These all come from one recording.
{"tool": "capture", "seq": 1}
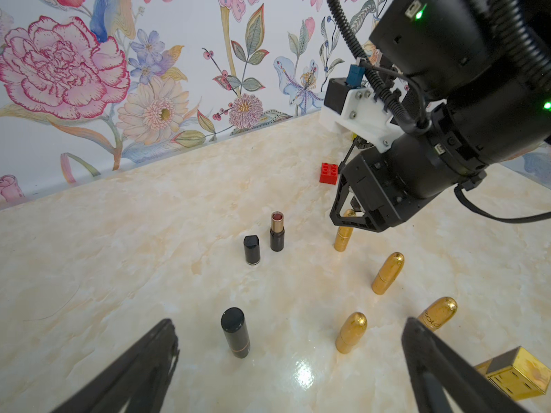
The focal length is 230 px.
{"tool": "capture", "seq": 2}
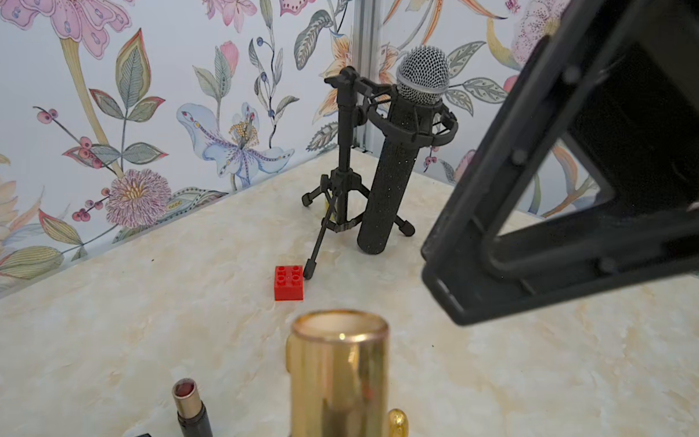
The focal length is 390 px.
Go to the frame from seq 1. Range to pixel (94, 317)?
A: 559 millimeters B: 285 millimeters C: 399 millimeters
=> B
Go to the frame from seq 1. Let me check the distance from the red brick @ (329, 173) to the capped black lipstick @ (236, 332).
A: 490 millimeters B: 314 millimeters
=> B
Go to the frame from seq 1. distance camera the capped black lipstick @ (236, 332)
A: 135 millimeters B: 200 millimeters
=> B
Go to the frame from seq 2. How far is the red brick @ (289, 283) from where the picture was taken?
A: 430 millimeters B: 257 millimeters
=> A
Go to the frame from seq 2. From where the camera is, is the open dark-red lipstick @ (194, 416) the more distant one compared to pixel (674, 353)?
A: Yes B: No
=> B
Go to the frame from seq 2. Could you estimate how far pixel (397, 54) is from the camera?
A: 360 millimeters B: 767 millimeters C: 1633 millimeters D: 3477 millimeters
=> B
